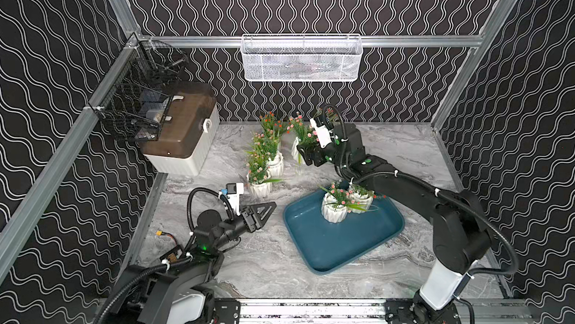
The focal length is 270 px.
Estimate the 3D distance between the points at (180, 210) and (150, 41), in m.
0.586
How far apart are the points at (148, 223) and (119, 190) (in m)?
0.154
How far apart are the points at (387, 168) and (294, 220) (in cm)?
40.3
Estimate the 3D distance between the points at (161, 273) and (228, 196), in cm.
29.3
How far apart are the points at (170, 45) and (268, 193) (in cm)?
61.6
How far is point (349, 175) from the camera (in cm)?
67.5
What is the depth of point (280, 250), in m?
0.878
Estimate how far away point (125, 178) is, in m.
0.911
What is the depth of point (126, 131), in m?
0.910
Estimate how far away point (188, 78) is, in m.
1.090
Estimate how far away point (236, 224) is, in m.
0.735
